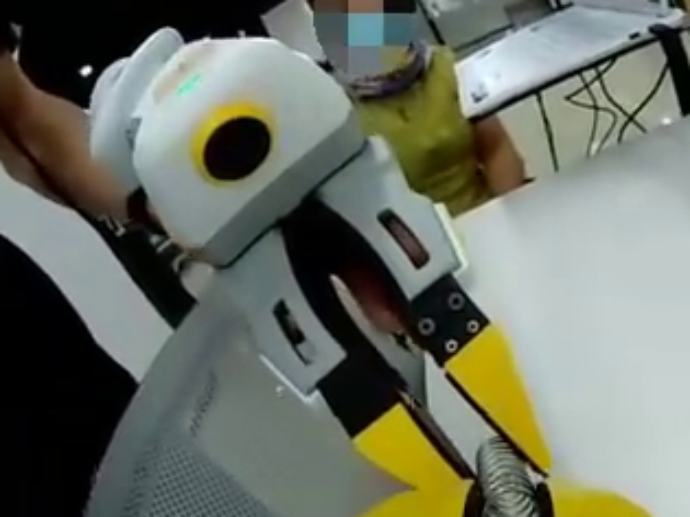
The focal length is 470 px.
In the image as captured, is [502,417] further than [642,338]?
No

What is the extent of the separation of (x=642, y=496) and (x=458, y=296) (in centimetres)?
15.8

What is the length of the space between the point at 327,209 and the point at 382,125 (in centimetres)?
74.2

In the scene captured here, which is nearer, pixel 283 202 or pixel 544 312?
pixel 283 202

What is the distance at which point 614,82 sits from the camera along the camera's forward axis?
273.9 centimetres

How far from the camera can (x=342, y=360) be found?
14.7 centimetres

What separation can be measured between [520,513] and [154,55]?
0.19m

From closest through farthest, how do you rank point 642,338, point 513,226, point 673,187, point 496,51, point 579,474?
point 579,474 < point 642,338 < point 673,187 < point 513,226 < point 496,51

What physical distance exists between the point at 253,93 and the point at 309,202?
54 millimetres

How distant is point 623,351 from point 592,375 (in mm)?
27

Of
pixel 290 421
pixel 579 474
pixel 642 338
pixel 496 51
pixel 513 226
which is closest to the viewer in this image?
pixel 579 474

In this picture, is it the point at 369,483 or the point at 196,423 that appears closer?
the point at 196,423

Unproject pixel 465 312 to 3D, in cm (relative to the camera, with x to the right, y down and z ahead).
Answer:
(3.6, 1.6, 13.6)

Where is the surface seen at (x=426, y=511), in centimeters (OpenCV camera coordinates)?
(1.4, 5.4, 8.9)

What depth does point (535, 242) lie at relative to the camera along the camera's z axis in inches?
16.50

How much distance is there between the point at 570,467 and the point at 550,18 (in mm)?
675

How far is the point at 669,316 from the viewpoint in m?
0.25

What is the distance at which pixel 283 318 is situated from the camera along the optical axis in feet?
0.54

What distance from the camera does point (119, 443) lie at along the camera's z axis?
0.723 ft

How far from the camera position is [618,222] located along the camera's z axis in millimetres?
367

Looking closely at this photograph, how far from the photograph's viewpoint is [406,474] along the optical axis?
12.8cm

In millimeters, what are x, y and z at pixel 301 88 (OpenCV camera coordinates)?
(-16, -51, 137)

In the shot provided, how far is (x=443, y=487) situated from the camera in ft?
0.33
